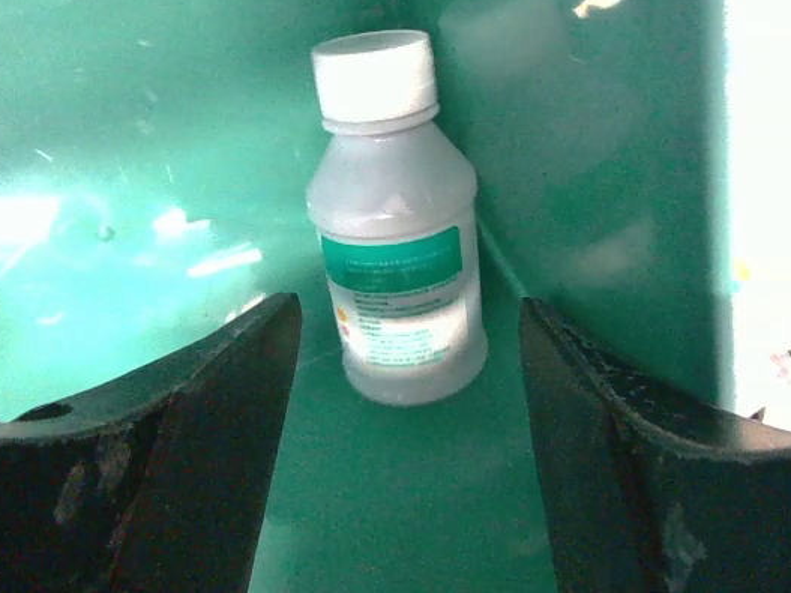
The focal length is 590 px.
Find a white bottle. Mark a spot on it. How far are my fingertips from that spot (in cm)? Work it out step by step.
Where the fingertips would meet: pixel (437, 311), depth ≈ 14.9 cm
White bottle: pixel (392, 191), depth ≈ 14.1 cm
Ahead = object depth − fingertip depth = 14.1 − 14.9 = -0.8 cm
Right of the fingertips ≈ -1.1 cm
Down from the fingertips ≈ -3.0 cm
Straight-line distance = √(ahead² + right² + down²) = √((-0.8)² + (-1.1)² + (-3.0)²) = 3.3 cm
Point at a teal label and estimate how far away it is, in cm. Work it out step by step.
Position in the image: (422, 263)
Edges: (326, 268), (461, 257)
Size in pixels = √((461 − 326)² + (268 − 257)²) = 135 px
Actual size ≈ 3.6 cm
Distance from the camera = focal length × actual size ÷ size in pixels = 590 × 3.6 ÷ 135 = 15.7 cm
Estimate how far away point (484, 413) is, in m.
0.170
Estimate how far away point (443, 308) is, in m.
0.154
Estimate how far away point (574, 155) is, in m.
0.096
